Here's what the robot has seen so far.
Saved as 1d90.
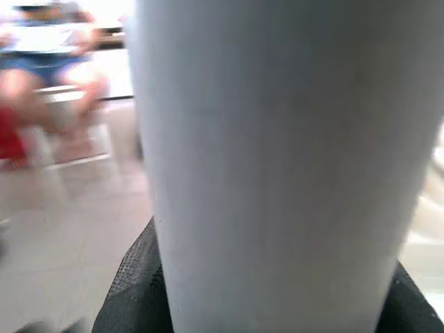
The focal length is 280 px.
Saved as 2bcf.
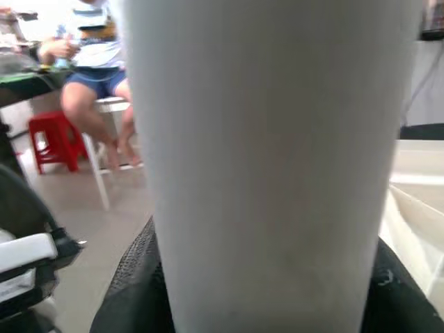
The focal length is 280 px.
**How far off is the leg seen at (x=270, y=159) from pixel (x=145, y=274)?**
About 0.036 meters.

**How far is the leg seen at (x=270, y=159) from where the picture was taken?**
About 0.049 meters.

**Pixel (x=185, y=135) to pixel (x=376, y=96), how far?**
About 0.033 meters.

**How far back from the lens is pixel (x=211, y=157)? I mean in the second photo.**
About 0.051 meters.

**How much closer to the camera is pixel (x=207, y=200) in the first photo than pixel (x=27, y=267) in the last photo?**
0.089 meters.

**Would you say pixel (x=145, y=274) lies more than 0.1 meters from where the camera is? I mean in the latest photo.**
No.

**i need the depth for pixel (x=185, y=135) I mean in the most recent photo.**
About 0.051 meters.

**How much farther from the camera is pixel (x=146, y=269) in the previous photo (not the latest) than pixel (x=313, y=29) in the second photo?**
0.021 meters.

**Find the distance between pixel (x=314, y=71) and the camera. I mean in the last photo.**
About 0.043 meters.

